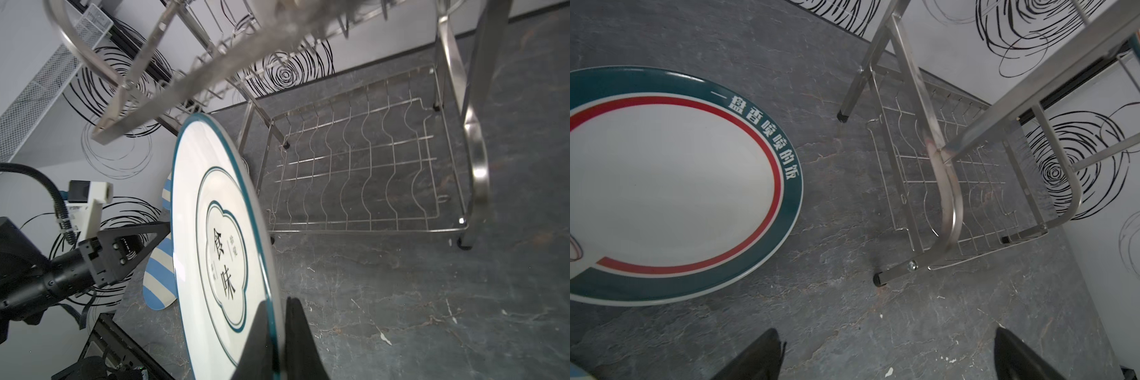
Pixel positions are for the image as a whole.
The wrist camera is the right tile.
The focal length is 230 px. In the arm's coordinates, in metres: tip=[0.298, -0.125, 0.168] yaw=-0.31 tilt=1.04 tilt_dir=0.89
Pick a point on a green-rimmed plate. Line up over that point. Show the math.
Green-rimmed plate: pixel (669, 184)
Going straight down, the gripper lands at: (795, 336)
Gap right in the image ≈ -0.129 m
Gap up in the image ≈ 0.113 m
Image right, in the arm's axes = (cos(yaw), sin(yaw)) = (cos(-0.31), sin(-0.31)) = (0.952, -0.305)
Image up, in the arm's axes = (-sin(yaw), cos(yaw)) = (0.305, 0.952)
Move = gap right · image right + gap up · image up = -0.129 · (0.952, -0.305) + 0.113 · (0.305, 0.952) = (-0.088, 0.147) m
Target = tip + move = (0.298, -0.125) + (-0.088, 0.147) = (0.210, 0.022) m
Length of the move = √((-0.088)² + 0.147²) = 0.171 m
Already lined up (within 0.02 m)? 0.171 ≥ 0.02, so no
